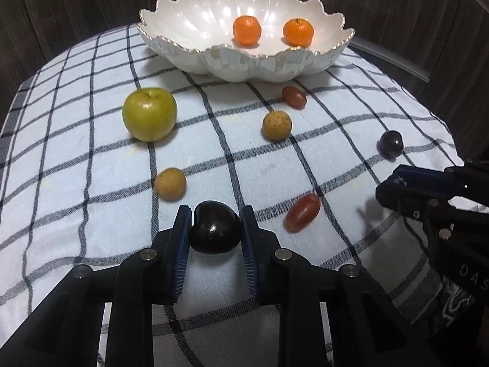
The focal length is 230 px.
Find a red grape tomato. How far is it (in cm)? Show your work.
Pixel: (294, 96)
Opposite edges: (281, 90), (305, 104)
Size in the image = sqrt((305 - 281)**2 + (104 - 90)**2) = 28 px
Physical size ~ 2.8 cm
Distance from the camera = focal length * physical size / size in the image = 230 * 2.8 / 28 = 23.0 cm
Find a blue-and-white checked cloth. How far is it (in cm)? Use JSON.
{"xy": [71, 162], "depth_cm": 18.4}
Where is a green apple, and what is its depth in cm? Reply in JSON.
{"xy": [149, 114], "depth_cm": 16.9}
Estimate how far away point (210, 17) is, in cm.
33.9
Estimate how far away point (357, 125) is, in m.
0.202
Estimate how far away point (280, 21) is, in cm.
32.5
